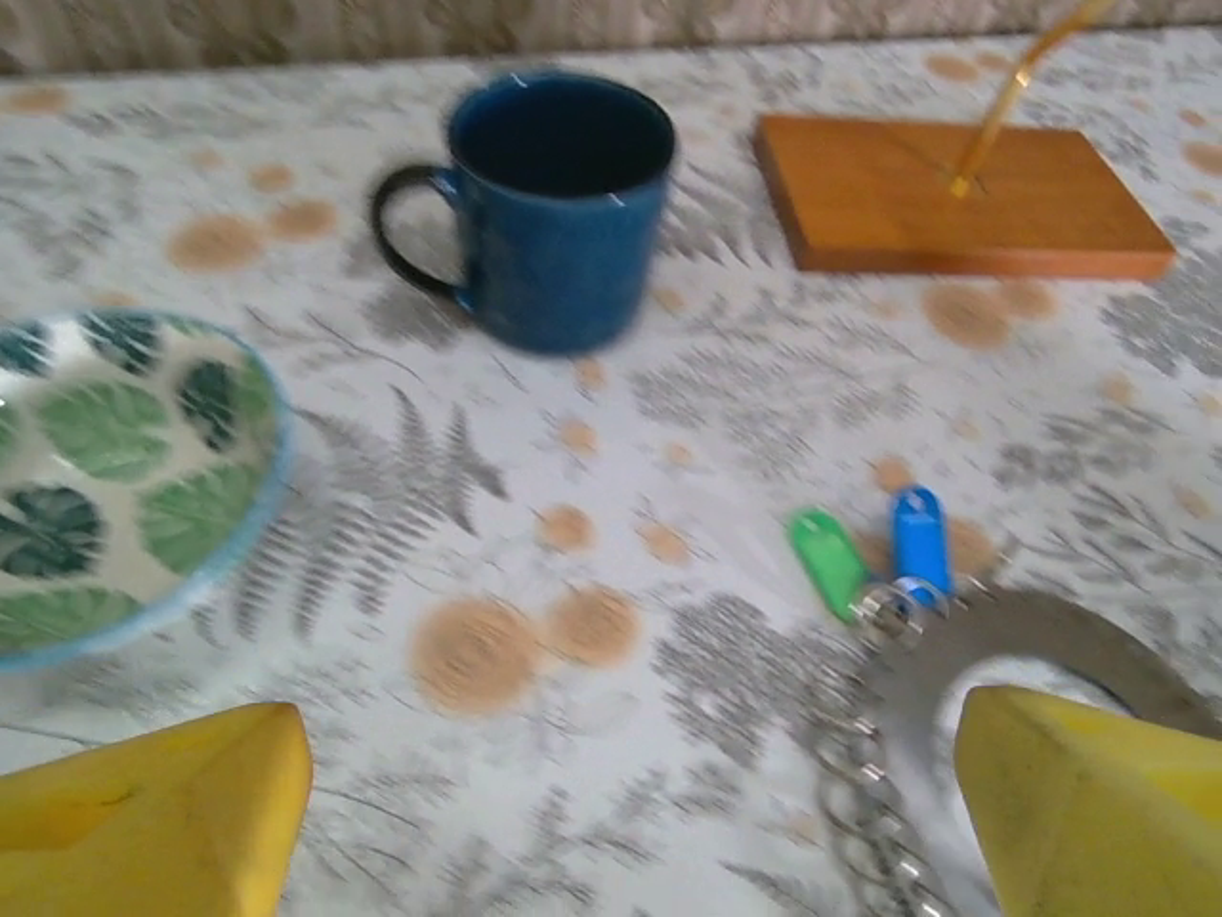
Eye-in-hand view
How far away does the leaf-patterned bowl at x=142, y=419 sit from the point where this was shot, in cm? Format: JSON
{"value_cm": 26.0}
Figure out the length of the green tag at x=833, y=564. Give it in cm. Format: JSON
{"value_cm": 3.9}
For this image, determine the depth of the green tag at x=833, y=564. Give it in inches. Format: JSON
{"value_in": 10.9}
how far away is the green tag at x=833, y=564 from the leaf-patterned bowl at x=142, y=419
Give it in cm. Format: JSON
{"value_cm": 25.5}
